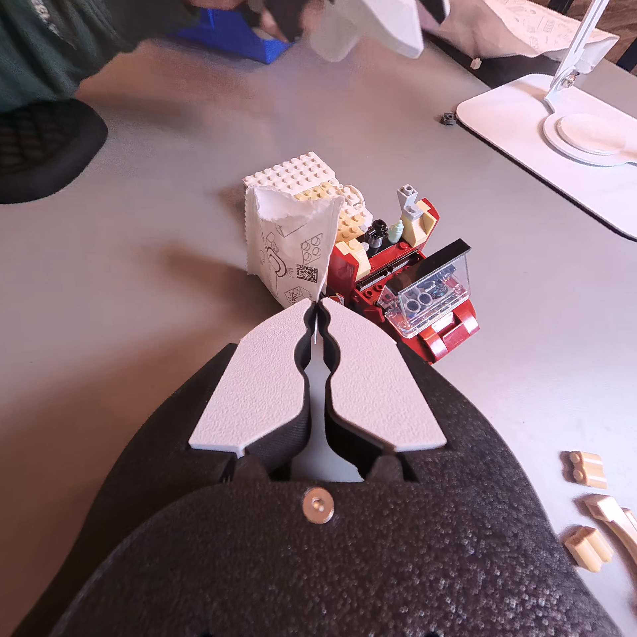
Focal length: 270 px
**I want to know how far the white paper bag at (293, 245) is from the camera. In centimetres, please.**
13.5

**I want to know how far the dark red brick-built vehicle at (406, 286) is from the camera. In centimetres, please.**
12.1

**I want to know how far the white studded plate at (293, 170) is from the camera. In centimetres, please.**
20.7

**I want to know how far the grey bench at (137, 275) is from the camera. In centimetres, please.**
18.8

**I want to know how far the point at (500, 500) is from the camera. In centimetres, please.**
5.4

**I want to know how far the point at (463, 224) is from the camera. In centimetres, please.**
22.0

